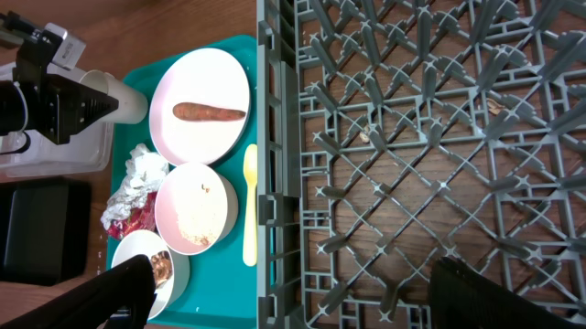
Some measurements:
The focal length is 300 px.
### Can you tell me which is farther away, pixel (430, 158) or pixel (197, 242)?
pixel (197, 242)

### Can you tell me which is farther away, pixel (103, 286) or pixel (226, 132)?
pixel (226, 132)

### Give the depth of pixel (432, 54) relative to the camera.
approx. 33.4 centimetres

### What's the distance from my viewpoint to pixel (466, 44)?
approx. 32.0 centimetres

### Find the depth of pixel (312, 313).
approx. 34.6 centimetres

